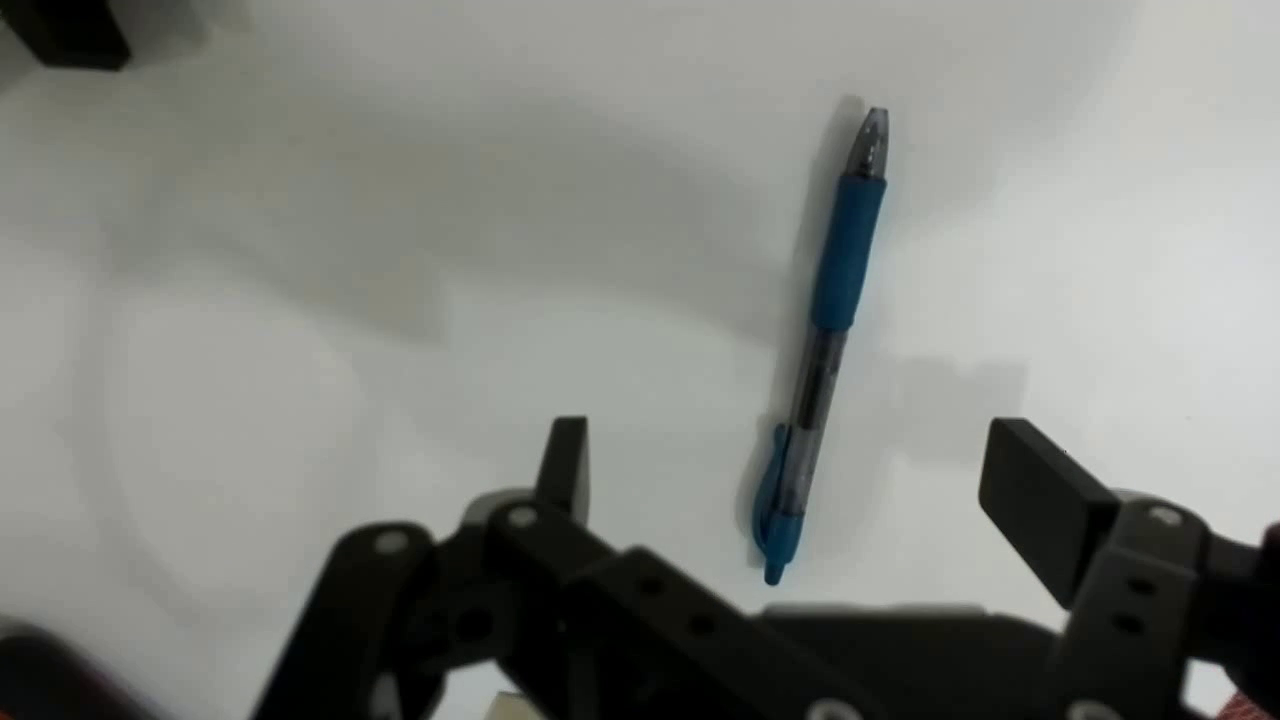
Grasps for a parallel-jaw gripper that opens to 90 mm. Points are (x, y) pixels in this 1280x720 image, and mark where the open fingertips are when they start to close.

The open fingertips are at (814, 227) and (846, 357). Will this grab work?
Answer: No

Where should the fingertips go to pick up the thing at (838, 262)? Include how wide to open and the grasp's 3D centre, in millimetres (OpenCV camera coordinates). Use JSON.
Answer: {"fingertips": [[732, 374], [898, 378]], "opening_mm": 47, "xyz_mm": [47, 4, 205]}

